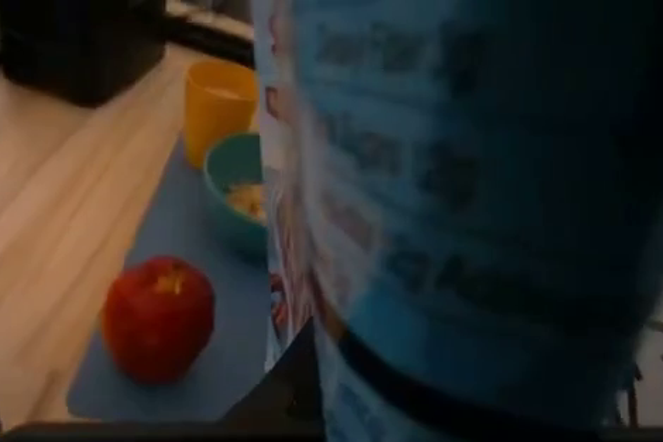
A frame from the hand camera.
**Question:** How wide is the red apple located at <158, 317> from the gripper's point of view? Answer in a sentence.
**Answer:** A grasp on the red apple located at <158, 317> requires a jaw opening of about 0.071 meters.

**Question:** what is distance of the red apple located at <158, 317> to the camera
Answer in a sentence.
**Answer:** The camera sees the red apple located at <158, 317> at a depth of 0.285 meters.

